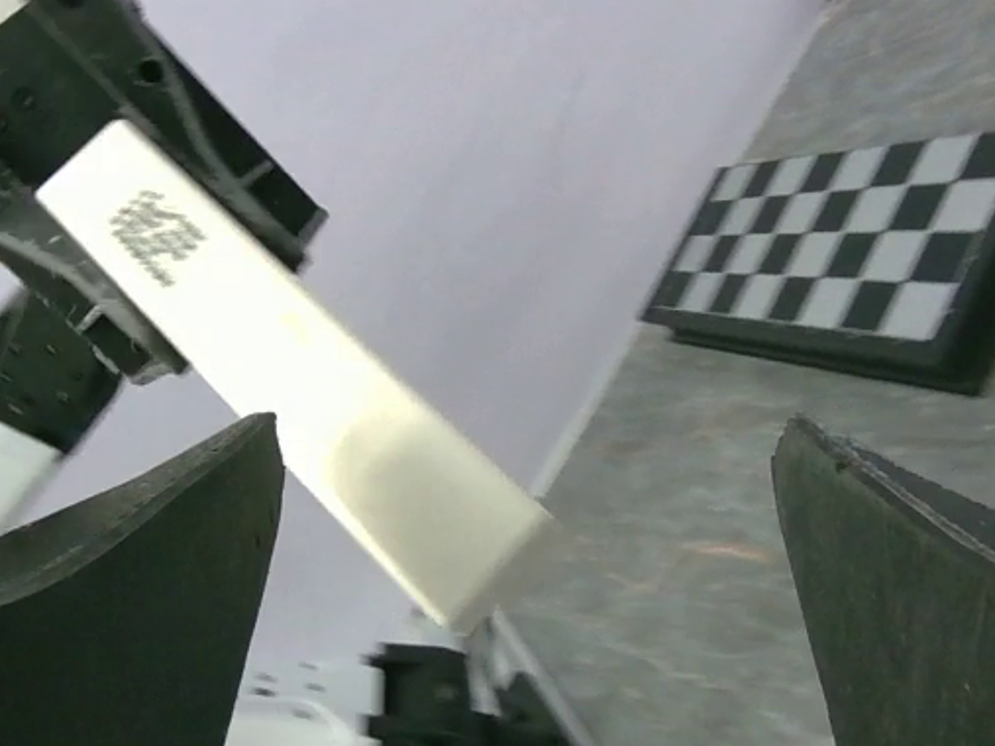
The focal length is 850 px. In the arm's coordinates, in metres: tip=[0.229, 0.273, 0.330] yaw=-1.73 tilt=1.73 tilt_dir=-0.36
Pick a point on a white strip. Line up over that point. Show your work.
White strip: pixel (411, 487)
Spot straight below the gripper: right of the picture
Gap right in the picture ≈ -0.028 m
Gap up in the picture ≈ 0.004 m
Picture right, in the arm's axes = (cos(yaw), sin(yaw)) = (cos(-1.73), sin(-1.73)) = (-0.159, -0.987)
Picture up, in the arm's axes = (-sin(yaw), cos(yaw)) = (0.987, -0.159)
Move = gap right · picture right + gap up · picture up = -0.028 · (-0.159, -0.987) + 0.004 · (0.987, -0.159) = (0.008, 0.027) m
Target = tip + move = (0.229, 0.273) + (0.008, 0.027) = (0.237, 0.300) m
Length of the move = √(0.008² + 0.027²) = 0.028 m
Lined up before moving (within 0.02 m)? 0.028 ≥ 0.02, so no
